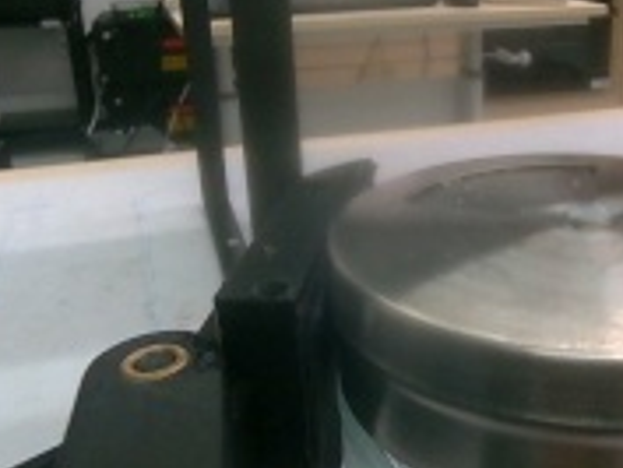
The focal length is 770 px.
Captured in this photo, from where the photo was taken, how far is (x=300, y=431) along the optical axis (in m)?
0.077

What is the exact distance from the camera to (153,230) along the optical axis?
35.3 cm

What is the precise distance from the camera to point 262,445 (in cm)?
7.9

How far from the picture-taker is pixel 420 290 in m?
0.073

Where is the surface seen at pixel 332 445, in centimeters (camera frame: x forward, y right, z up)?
(8.4, 0.3, -2.2)

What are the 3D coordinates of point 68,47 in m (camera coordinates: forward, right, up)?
(2.843, -0.817, 0.652)

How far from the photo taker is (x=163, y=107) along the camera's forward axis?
9.151ft

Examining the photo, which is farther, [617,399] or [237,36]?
[237,36]

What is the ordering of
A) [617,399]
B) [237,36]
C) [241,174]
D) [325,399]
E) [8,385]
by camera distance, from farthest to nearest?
[241,174], [8,385], [237,36], [325,399], [617,399]

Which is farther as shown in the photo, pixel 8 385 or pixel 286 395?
pixel 8 385

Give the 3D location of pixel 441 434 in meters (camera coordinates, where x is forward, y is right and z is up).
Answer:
(0.070, 0.012, -0.018)

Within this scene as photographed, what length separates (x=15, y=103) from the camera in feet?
10.042

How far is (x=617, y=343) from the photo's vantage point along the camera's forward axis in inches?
2.45

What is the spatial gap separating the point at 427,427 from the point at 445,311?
0.43 inches

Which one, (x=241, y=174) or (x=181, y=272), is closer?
(x=181, y=272)

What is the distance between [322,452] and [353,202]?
0.030 metres

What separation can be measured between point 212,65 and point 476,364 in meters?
0.305

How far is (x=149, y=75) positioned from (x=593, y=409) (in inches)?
110.50

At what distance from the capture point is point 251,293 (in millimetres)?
76

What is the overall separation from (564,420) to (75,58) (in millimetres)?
2956

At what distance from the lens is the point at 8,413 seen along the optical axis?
0.236 m

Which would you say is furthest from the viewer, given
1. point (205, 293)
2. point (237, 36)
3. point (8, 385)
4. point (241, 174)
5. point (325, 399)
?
point (241, 174)
